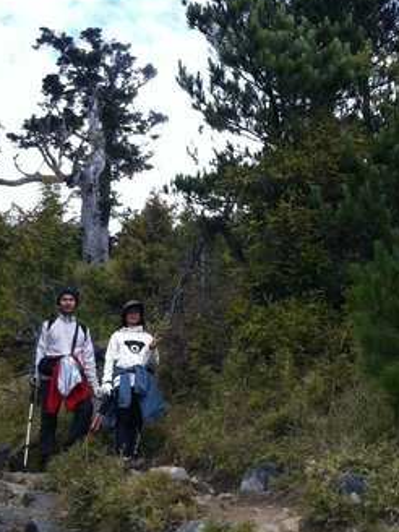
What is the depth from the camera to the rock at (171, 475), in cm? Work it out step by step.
Edges: (148, 470), (189, 475)
True size across the line of sight ≈ 36.1 cm
Size in pixels = √((189 - 148)² + (475 - 470)²) = 41 px
Focal length ≈ 810 px
Depth = focal length × true size / size in pixels = 810 × 36.1 / 41 = 713.2 cm
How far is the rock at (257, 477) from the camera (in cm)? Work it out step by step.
Edges: (239, 490), (279, 467)
True size across the line of sight ≈ 40.5 cm
Size in pixels = √((279 - 239)² + (490 - 467)²) = 46 px
Depth = focal length × true size / size in pixels = 810 × 40.5 / 46 = 713.2 cm
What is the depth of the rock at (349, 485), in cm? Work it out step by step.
Edges: (332, 486), (367, 486)
True size across the line of sight ≈ 25.3 cm
Size in pixels = 367 - 332 = 35 px
Depth = focal length × true size / size in pixels = 810 × 25.3 / 35 = 585.5 cm
